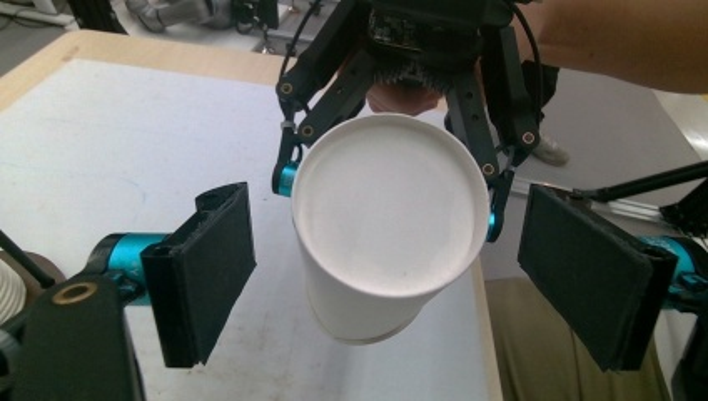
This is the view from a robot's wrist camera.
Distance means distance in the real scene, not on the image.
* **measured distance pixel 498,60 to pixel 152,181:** 32 cm
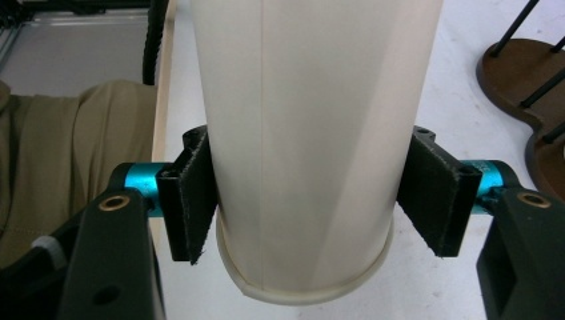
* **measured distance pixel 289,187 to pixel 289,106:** 2 cm
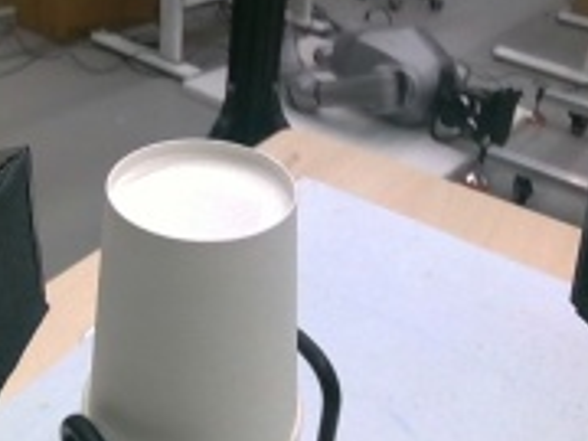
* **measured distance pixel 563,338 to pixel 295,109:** 165 cm
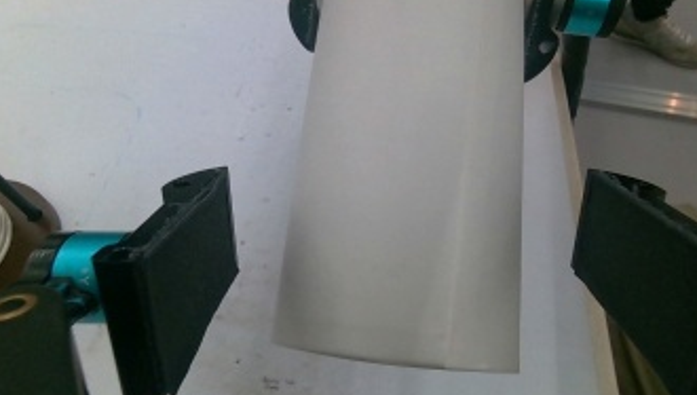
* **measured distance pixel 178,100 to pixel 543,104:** 27 cm
